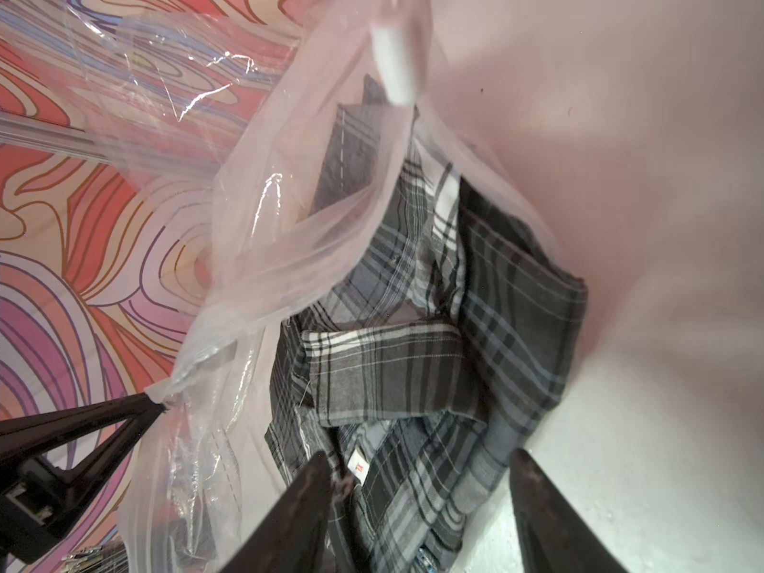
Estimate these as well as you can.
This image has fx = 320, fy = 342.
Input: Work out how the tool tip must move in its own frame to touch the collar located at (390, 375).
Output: left 1.7 centimetres; down 2.3 centimetres; forward 6.5 centimetres
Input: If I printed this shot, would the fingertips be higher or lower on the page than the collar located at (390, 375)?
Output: lower
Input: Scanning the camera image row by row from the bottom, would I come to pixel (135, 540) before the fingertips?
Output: yes
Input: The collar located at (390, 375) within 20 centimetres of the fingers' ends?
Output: yes
